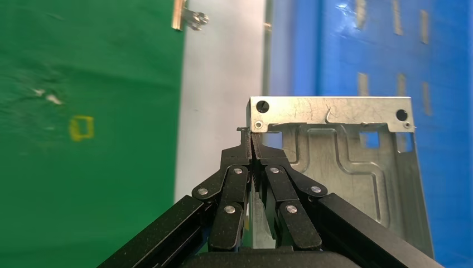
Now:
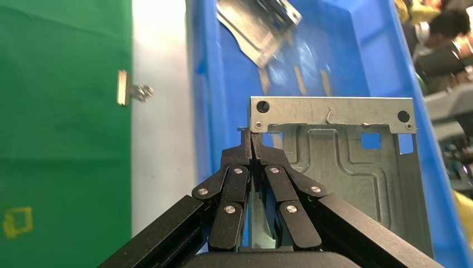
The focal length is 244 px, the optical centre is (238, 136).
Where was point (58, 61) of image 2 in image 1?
out of view
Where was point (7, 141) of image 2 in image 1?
[36, 0]
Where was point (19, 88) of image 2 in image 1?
out of view
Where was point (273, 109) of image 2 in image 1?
moved
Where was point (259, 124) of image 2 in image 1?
moved
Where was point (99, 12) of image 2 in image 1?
out of view
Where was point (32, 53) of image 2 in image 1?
out of view
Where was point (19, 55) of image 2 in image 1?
out of view
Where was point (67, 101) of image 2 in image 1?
out of view
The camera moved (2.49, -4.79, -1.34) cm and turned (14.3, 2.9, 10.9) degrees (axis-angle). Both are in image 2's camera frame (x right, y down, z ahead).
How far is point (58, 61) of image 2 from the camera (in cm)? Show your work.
In image 1: out of view, so can't triangulate
Depth by eye ≈ 38.3 cm
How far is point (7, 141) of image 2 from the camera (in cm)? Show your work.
In image 1: (36, 0)
Lens distortion: small
Without the rotation = (36, 0) rotated by (-14.3, -2.9, -10.9) degrees = (16, 105)
Shift in y = 105 − 141 = -36 px
Pixels from centre = 105 − 136 = -31 px
Depth = (focal length × move down − pixels from centre × move ahead) / shift = (244 × (-4.79) − (-31) × (-1.34)) / (-36) = (-1168.76 − 41.54) / (-36) = -1210.3 / (-36) = 33.6 cm
